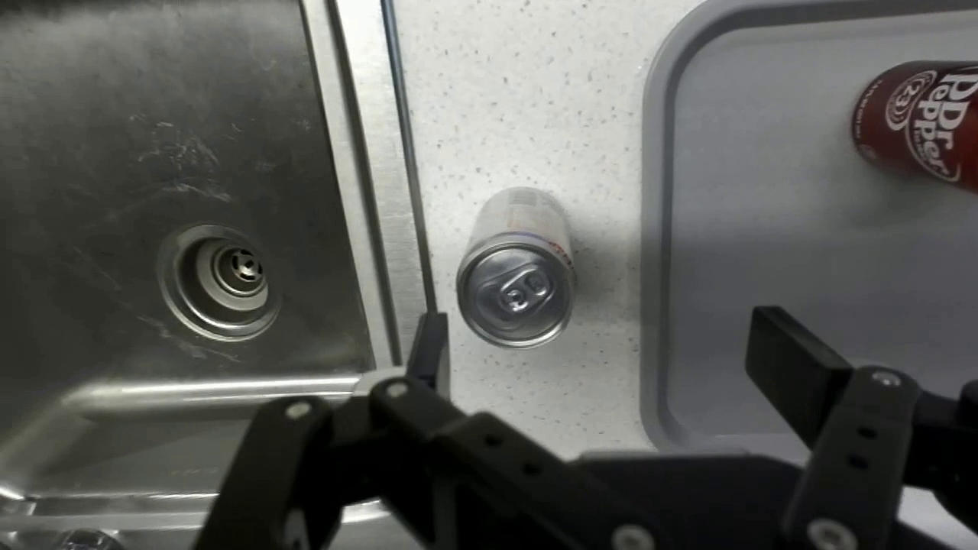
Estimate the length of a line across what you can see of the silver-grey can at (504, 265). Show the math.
Physical span ~ 5.2 cm
Edge pixels: (462, 260), (575, 274)
Span in pixels = sqrt((575 - 462)**2 + (274 - 260)**2) = 114 px
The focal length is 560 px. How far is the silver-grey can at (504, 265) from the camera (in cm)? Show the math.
Depth = focal length * physical span / span in pixels = 560 * 5.2 / 114 = 25.5 cm
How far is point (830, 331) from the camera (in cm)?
35.9
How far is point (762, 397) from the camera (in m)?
0.380
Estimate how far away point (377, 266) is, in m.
0.355
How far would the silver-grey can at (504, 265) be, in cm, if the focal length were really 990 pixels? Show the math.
Depth = focal length * physical span / span in pixels = 990 * 5.2 / 114 = 45.2 cm
